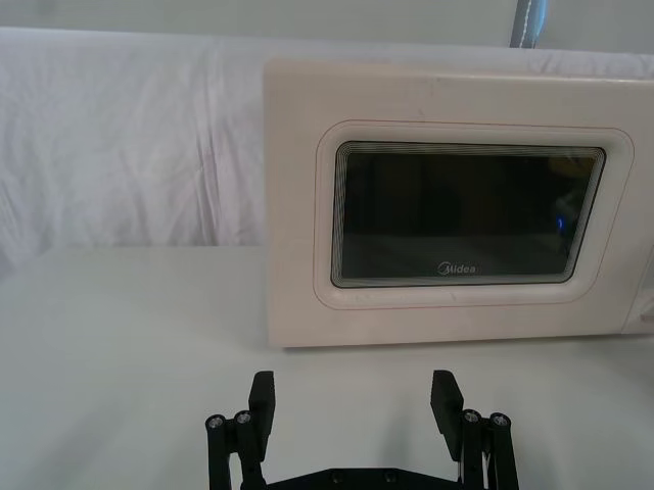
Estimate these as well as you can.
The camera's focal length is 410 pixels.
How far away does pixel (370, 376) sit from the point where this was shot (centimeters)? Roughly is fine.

About 36 cm.

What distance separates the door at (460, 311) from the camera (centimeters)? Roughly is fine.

About 37 cm.

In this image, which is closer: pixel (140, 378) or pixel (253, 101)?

Pixel (140, 378).

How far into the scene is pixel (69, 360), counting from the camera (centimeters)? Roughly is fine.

About 37 cm.

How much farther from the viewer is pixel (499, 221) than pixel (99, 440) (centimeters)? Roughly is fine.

About 5 cm.

